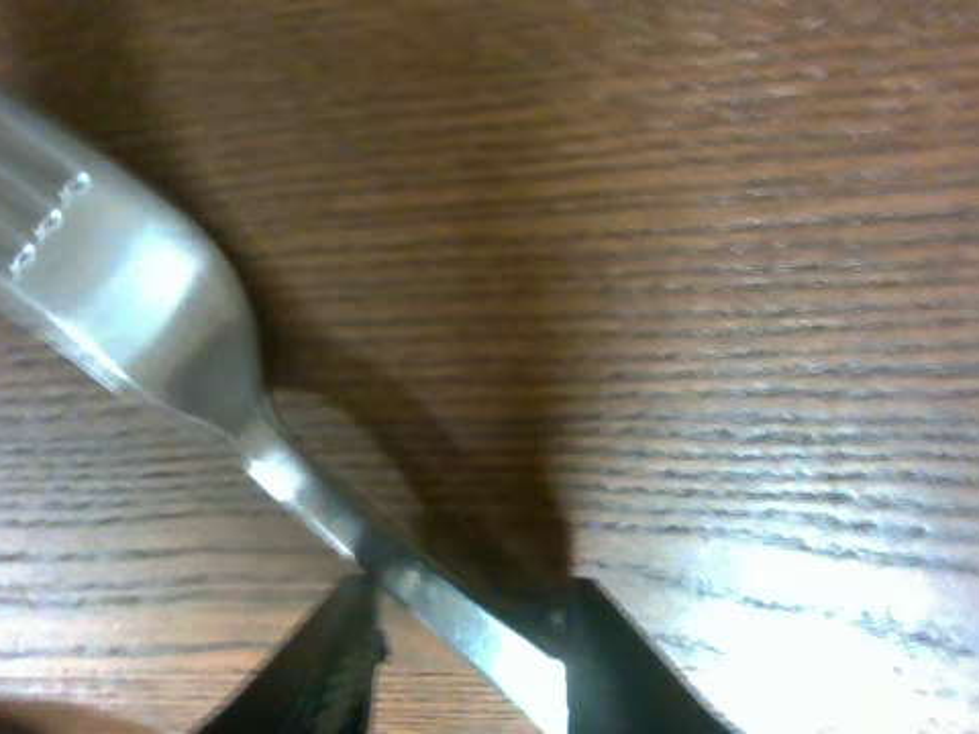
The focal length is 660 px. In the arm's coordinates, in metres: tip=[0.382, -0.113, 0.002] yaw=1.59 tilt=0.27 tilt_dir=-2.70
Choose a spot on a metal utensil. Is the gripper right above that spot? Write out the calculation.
Metal utensil: at (5, 202)
Going straight down, the gripper lands at: (464, 593)
Error right in the image ~ -0.061 m
Error up in the image ~ 0.056 m
Image right, in the arm's axes = (cos(yaw), sin(yaw)) = (cos(1.59), sin(1.59)) = (-0.019, 1.000)
Image up, in the arm's axes = (-sin(yaw), cos(yaw)) = (-1.000, -0.019)
Move = error right * image right + error up * image up = -0.061 * (-0.019, 1.000) + 0.056 * (-1.000, -0.019) = (-0.055, -0.062) m
Target = tip + move = (0.382, -0.113) + (-0.055, -0.062) = (0.327, -0.175) m
Length of the move = sqrt((-0.055)**2 + (-0.062)**2) = 0.083 m
Lined up (within 0.02 m)? 0.083 >= 0.02, so no
